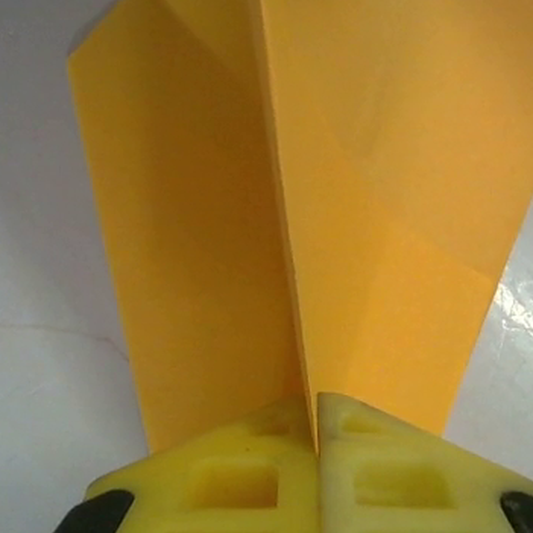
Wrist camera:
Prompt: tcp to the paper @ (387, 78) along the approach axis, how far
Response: 6.1 cm

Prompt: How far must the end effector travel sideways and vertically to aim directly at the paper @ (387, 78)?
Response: 1.5 cm to the right, 4.0 cm up

